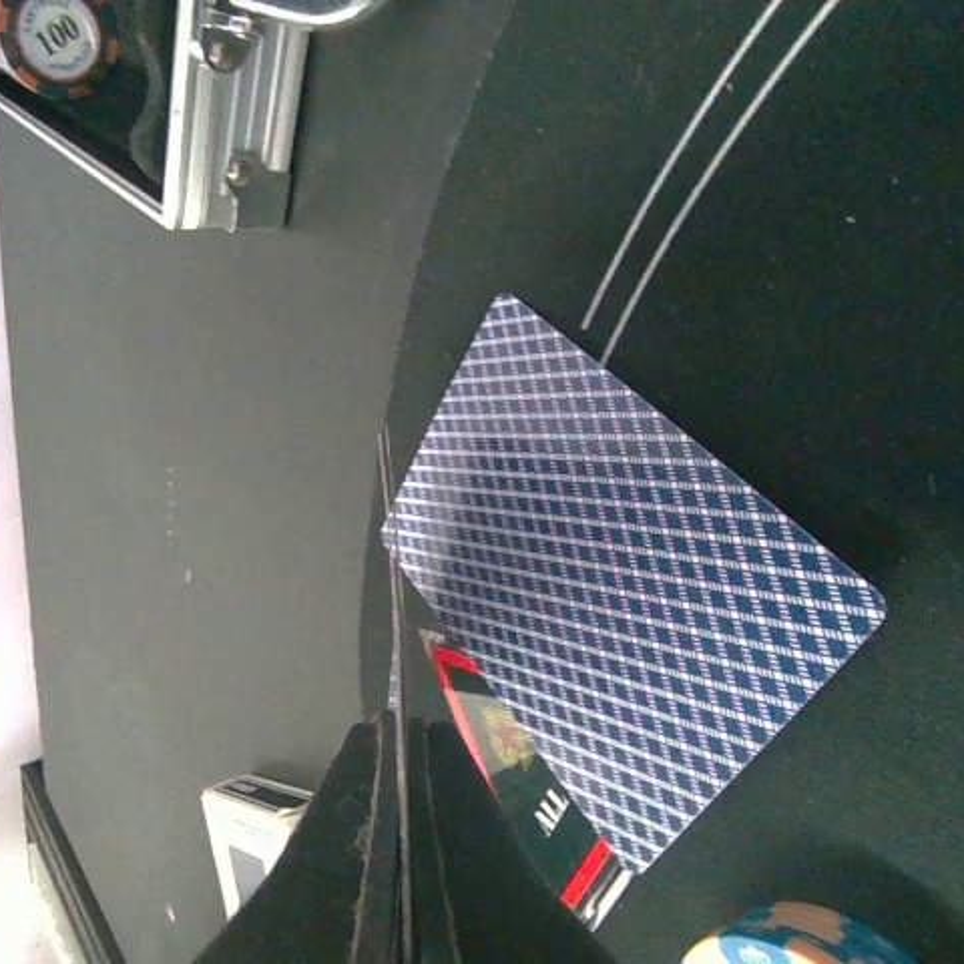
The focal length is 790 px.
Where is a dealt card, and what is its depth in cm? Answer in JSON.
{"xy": [631, 605], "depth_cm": 12.6}
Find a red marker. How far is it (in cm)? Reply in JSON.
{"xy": [521, 772], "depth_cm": 14.9}
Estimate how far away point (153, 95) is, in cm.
18.2
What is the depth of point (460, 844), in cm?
6.3
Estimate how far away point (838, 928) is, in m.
0.110
